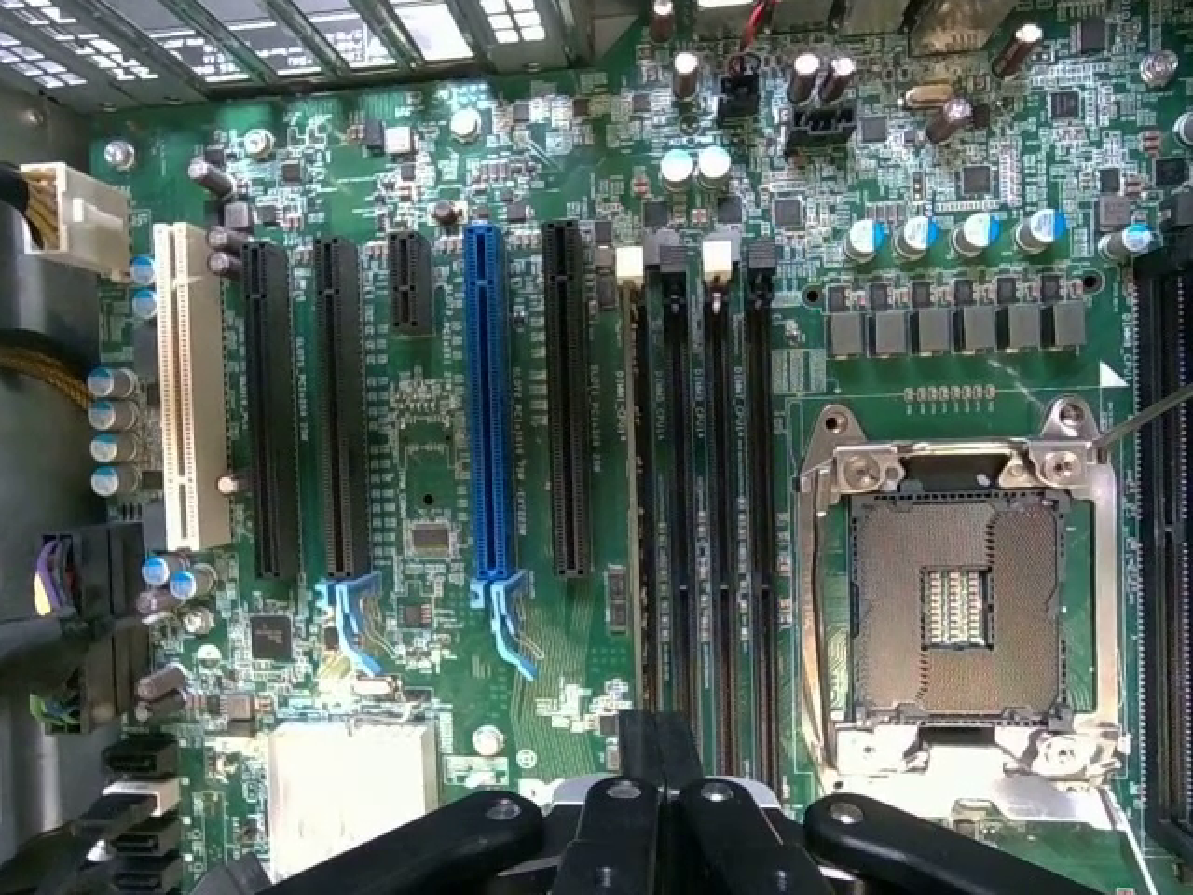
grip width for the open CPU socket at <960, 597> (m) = 0.077
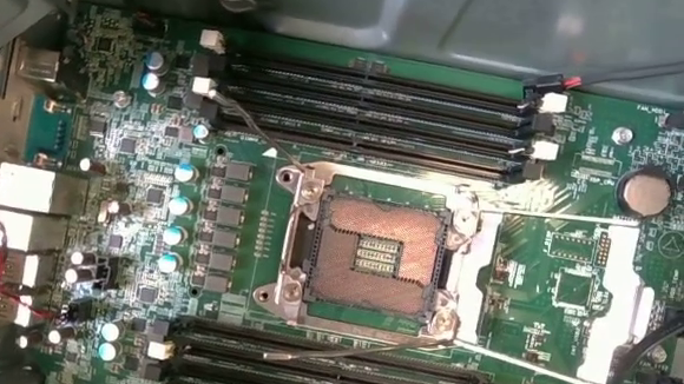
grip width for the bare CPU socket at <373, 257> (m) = 0.059
